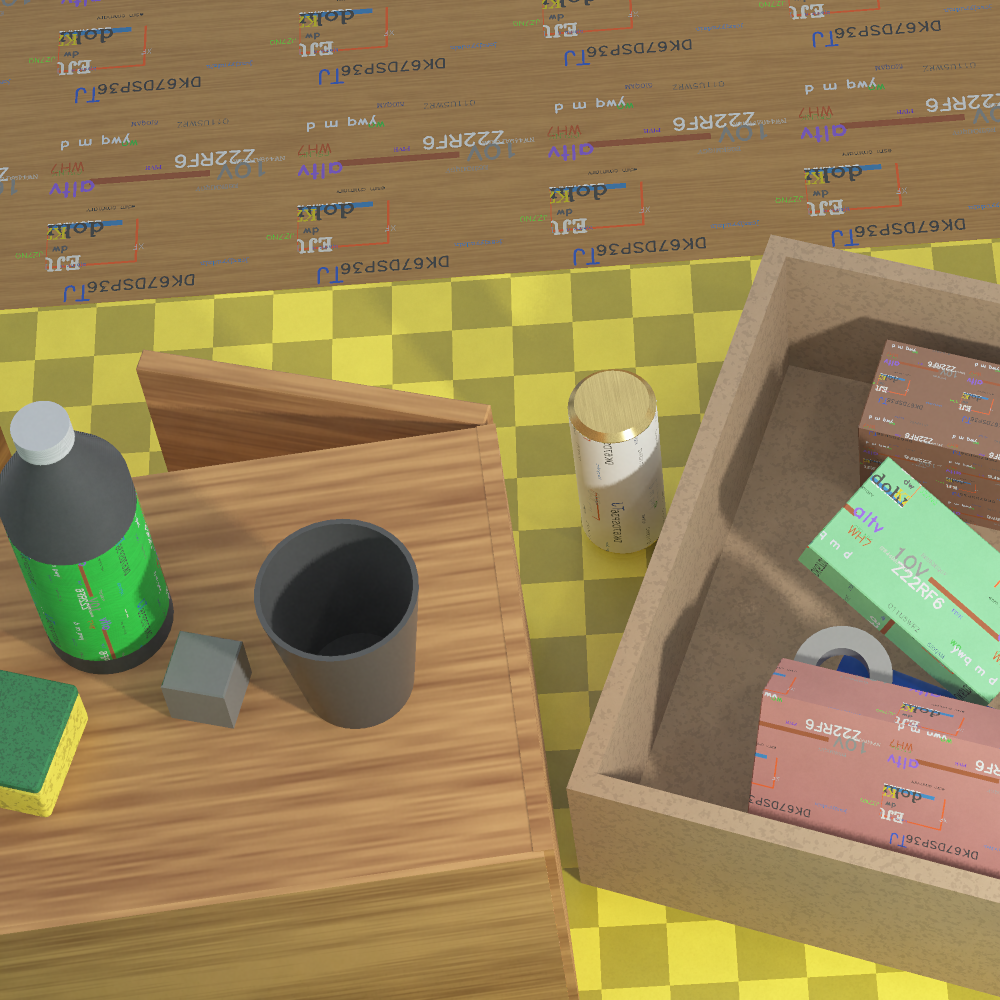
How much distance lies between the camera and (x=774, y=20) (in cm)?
320.3

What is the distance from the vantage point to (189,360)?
1925mm

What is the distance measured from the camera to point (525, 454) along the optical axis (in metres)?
2.152

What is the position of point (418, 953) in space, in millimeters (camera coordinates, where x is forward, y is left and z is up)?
(1814, 44, -244)

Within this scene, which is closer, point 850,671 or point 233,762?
point 233,762

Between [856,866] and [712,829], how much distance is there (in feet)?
0.270

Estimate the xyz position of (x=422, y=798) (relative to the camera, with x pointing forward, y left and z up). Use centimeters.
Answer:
(176.0, 4.0, -15.6)

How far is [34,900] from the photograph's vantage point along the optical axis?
5.735ft

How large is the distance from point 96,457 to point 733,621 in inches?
20.11

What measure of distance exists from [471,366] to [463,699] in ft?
1.464

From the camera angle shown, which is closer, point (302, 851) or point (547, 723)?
point (302, 851)

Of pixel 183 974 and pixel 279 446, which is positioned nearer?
pixel 183 974

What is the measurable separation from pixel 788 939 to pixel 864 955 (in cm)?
4.6

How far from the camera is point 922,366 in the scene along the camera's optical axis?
2.046 metres

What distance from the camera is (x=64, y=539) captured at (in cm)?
170.5

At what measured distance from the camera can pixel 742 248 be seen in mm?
3062

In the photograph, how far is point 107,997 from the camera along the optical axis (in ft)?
5.957
